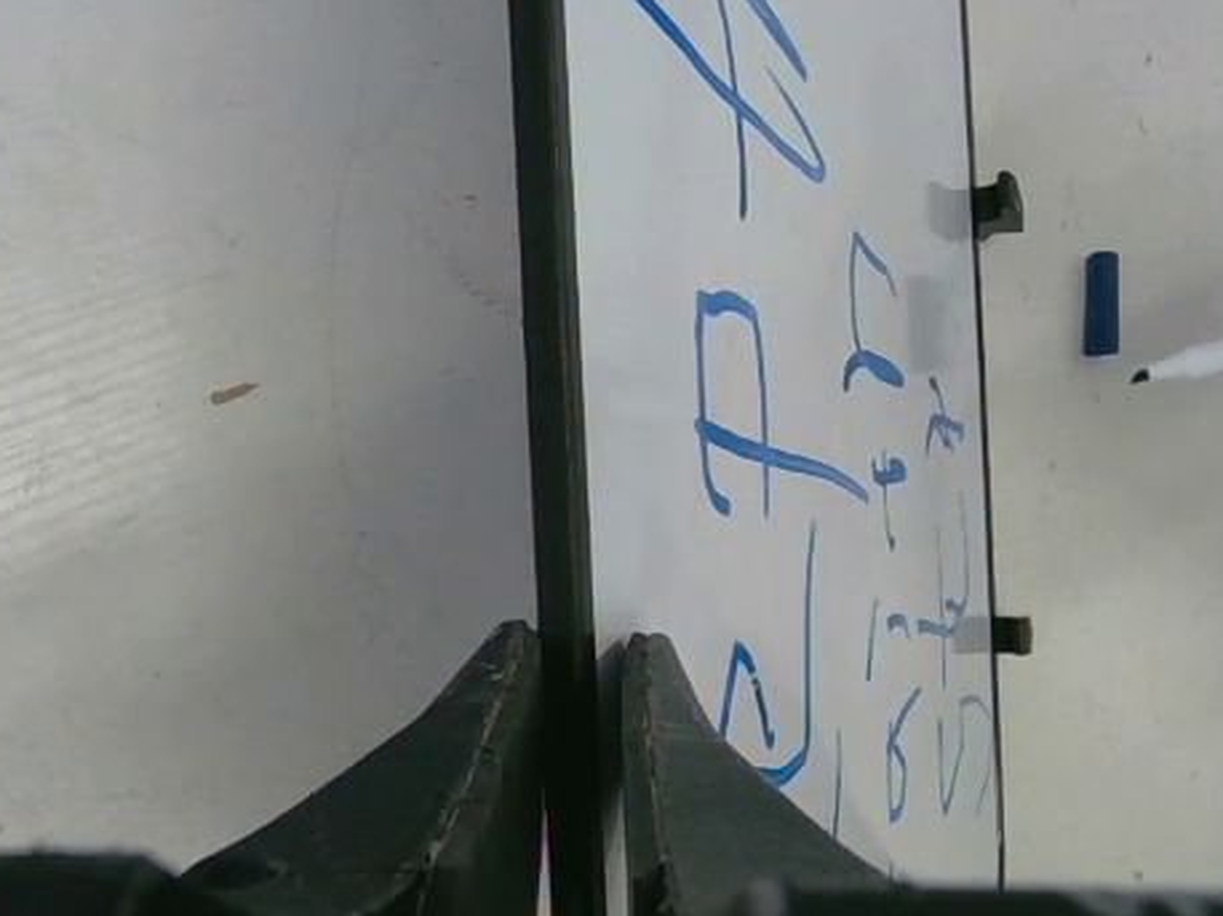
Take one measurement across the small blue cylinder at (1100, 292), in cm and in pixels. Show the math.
Physical span ≈ 4.1 cm
Endpoints: (1100, 252), (1100, 356)
Apparent span = 356 - 252 = 104 px
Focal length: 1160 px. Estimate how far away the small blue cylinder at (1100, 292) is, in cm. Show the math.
Depth = focal length * physical span / apparent span = 1160 * 4.1 / 104 = 45.7 cm
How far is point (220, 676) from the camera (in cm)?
30.7
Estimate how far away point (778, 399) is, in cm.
20.7
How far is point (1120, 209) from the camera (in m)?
0.465
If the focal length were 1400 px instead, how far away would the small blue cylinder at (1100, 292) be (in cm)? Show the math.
Depth = focal length * physical span / apparent span = 1400 * 4.1 / 104 = 55.2 cm
